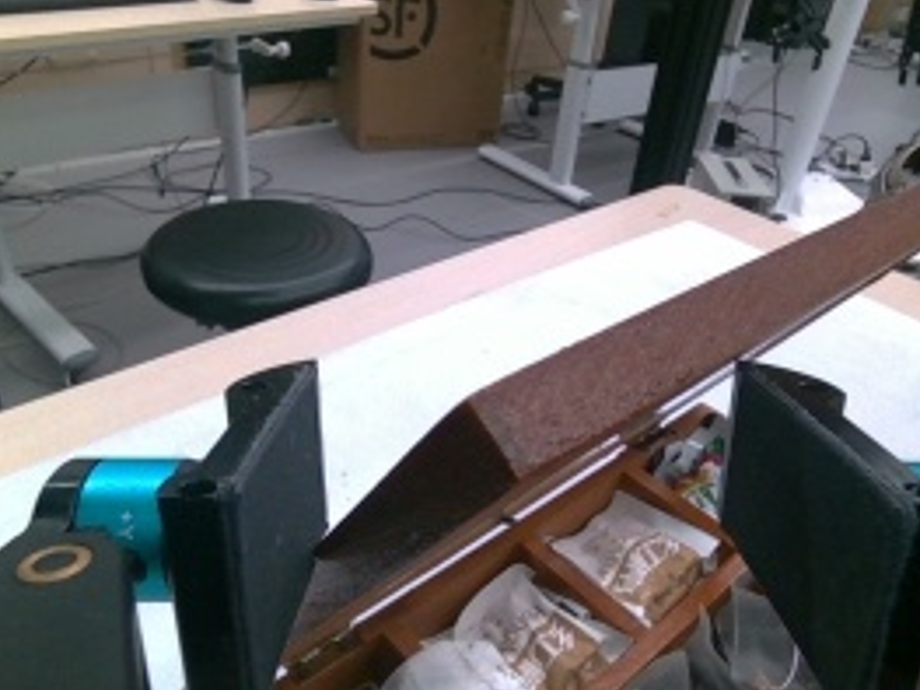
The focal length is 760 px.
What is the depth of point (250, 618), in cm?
8.1
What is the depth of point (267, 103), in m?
2.52
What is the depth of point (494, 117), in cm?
265.1
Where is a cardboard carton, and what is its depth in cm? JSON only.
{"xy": [425, 57], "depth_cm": 240.9}
